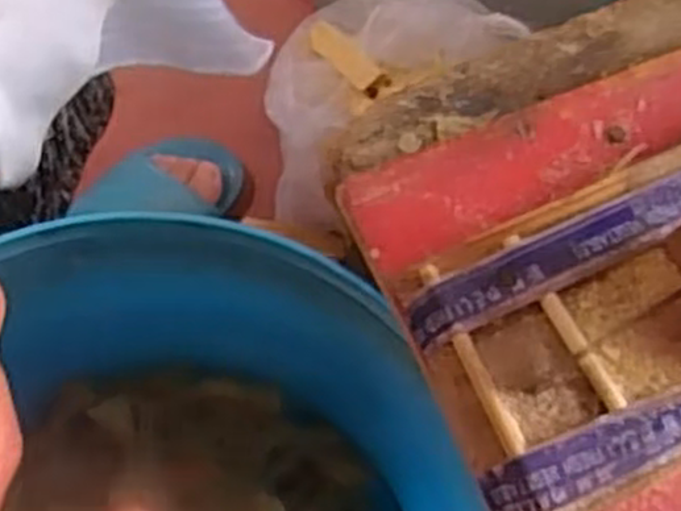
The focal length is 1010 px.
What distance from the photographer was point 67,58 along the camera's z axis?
1.540 ft

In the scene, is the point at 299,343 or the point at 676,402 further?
the point at 299,343

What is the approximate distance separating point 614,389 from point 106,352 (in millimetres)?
326

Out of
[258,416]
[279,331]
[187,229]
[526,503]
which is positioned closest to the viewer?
[526,503]

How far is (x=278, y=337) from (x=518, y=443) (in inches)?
9.60

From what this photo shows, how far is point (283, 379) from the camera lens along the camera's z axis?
0.585 metres

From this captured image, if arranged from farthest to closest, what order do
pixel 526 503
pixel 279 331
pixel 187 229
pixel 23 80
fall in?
1. pixel 279 331
2. pixel 23 80
3. pixel 187 229
4. pixel 526 503

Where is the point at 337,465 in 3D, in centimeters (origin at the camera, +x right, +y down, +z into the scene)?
(-0.1, 12.4, 60.9)

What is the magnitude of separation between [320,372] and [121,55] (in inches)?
7.83

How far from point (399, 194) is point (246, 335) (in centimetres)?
21.4

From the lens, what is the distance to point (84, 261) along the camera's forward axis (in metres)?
0.441

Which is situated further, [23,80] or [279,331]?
[279,331]

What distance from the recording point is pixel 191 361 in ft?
1.892

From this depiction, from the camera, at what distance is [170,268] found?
0.452m

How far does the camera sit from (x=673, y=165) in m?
0.323

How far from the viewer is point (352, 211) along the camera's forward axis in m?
0.332

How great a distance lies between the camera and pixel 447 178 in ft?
1.104

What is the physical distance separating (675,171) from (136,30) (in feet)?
0.999

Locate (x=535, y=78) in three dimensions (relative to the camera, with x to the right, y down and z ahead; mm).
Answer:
(72, -65, 364)

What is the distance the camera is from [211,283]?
468 mm

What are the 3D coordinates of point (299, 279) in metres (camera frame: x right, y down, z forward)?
(-0.017, 0.010, 0.426)

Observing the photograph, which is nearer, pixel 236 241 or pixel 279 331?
pixel 236 241

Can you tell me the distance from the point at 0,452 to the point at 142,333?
0.284 m
